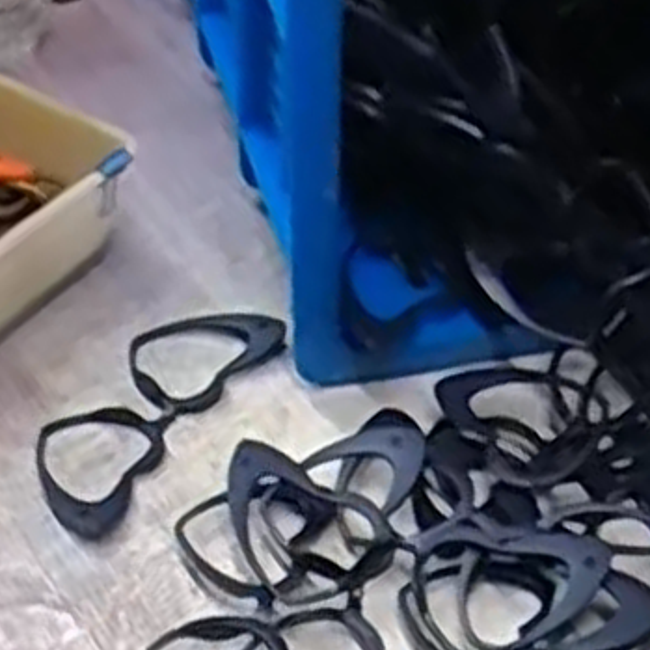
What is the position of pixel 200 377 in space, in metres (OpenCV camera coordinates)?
(-0.058, 0.025, 0.637)

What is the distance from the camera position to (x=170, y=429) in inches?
24.07

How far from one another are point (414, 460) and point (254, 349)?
0.116 m

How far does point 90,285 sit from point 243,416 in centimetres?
12.2

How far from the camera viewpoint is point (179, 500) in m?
0.578

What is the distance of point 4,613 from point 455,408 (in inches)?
8.48

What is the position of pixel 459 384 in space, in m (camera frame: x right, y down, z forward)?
(0.058, 0.027, 0.607)

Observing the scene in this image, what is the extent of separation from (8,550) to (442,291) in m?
0.230

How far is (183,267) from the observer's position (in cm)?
70.3

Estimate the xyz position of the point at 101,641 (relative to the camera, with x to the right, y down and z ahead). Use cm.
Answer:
(-8.8, 12.6, 52.9)

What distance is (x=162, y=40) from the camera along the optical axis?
0.864 meters

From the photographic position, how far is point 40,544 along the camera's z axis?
0.559 metres

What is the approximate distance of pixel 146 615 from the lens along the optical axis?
21.22 inches

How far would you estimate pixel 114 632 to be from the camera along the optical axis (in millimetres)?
533

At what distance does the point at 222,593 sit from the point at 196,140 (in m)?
0.329

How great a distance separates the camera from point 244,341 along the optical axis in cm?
65.1

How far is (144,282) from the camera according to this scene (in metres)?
0.690

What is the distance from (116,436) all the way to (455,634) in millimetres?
174
